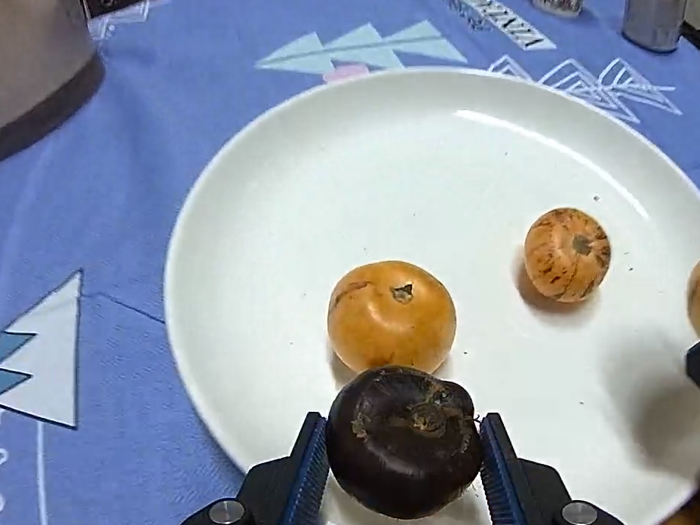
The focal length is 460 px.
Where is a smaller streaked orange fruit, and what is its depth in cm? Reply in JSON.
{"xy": [567, 255], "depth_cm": 17.7}
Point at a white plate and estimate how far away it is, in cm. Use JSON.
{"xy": [403, 157], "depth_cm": 24.3}
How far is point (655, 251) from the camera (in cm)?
21.4
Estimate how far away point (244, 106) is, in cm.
28.3
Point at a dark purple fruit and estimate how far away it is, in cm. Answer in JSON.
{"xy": [403, 443], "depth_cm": 10.5}
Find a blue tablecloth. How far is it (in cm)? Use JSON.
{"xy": [102, 247], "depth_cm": 21.5}
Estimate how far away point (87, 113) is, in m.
0.291
